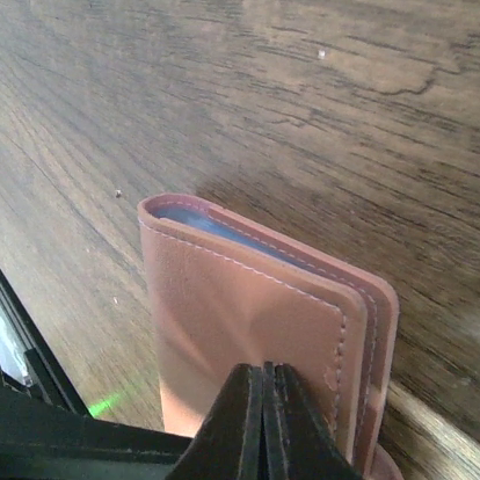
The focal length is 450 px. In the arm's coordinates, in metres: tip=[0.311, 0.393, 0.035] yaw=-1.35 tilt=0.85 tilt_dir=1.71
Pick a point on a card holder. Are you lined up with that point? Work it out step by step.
Card holder: at (242, 293)
Where the gripper would land if it went straight down: (270, 385)
Gap right in the image ≈ -0.009 m
Gap up in the image ≈ 0.018 m
Image right, in the arm's axes = (cos(yaw), sin(yaw)) = (cos(-1.35), sin(-1.35)) = (0.219, -0.976)
Image up, in the arm's axes = (-sin(yaw), cos(yaw)) = (0.976, 0.219)
Move = gap right × image right + gap up × image up = -0.009 × (0.219, -0.976) + 0.018 × (0.976, 0.219) = (0.016, 0.013) m
New position = tip + move = (0.311, 0.393) + (0.016, 0.013) = (0.327, 0.406) m
Distance to move = √(0.016² + 0.013²) = 0.021 m
Lined up (within 0.02 m)? 0.021 ≥ 0.02, so no
